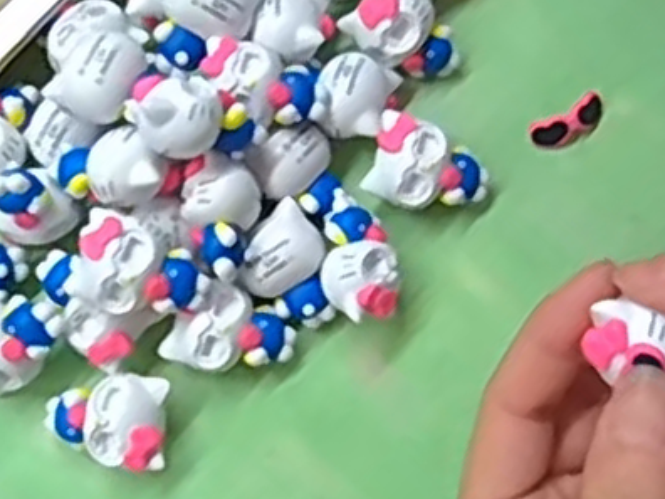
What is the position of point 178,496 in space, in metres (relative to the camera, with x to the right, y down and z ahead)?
(-0.043, 0.070, 0.301)

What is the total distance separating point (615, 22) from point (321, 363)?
0.137m

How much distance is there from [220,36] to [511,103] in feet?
0.291

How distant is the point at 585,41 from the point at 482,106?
38 millimetres

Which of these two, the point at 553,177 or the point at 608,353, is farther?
the point at 553,177

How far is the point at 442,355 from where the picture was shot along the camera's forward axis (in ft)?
0.999

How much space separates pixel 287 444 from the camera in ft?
0.992

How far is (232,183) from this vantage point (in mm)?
282

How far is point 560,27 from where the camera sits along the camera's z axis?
1.052 ft

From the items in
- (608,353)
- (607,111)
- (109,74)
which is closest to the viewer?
(608,353)

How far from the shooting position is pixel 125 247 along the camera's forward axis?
27.5 centimetres

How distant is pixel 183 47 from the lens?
296 mm

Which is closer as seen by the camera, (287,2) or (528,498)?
(528,498)

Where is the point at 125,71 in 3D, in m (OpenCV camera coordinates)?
(-0.056, -0.048, 0.286)

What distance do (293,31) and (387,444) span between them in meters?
0.121

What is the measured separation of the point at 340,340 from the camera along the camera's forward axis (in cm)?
30.5

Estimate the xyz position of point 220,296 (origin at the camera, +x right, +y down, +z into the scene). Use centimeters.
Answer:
(-3.1, 1.3, 29.3)

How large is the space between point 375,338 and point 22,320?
9.7cm

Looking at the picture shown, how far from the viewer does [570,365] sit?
0.731 feet

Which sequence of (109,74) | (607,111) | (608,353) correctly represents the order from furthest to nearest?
1. (607,111)
2. (109,74)
3. (608,353)

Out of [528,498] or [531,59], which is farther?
[531,59]

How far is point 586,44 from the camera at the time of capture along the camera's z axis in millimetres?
319

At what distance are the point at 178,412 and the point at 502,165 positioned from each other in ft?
0.389
